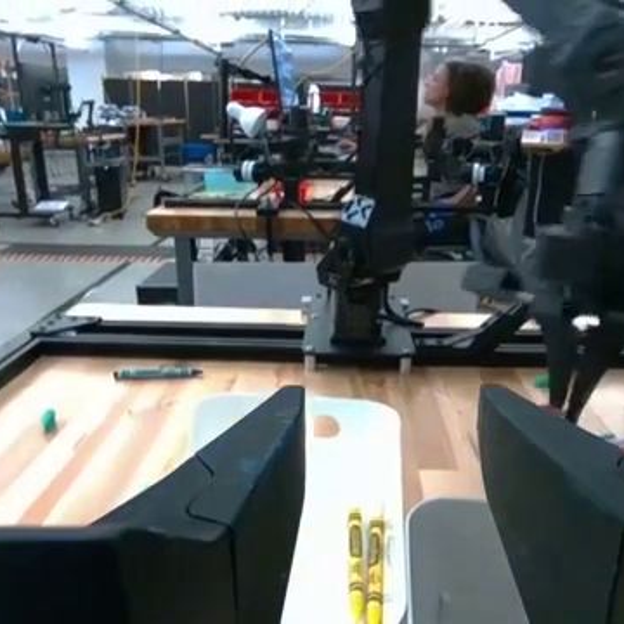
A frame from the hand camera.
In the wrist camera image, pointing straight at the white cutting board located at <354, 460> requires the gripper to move down.
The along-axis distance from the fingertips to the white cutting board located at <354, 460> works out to 23.9 cm.
